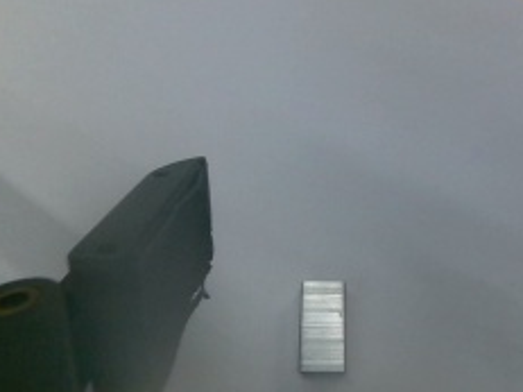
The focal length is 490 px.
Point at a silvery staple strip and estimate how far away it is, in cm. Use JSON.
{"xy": [322, 293], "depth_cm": 14.4}
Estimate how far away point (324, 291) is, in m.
0.144
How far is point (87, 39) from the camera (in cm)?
19.7
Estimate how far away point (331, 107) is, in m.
0.177
